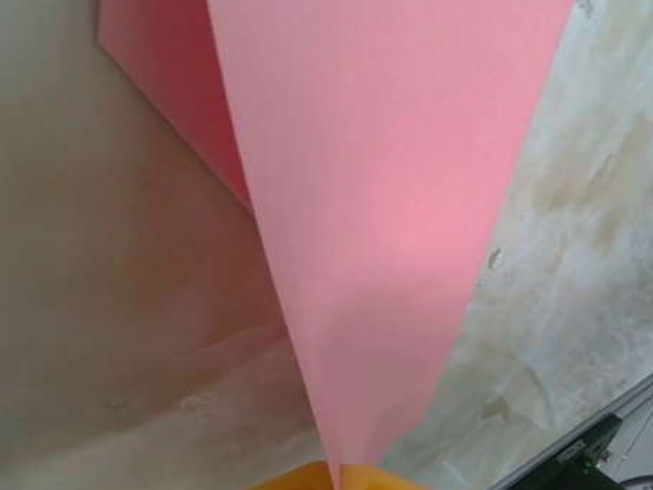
depth at pixel (156,305) - 3.6 inches
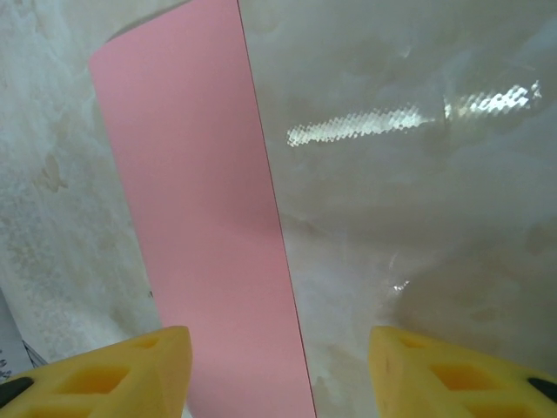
depth at pixel (365,395) - 4.6 inches
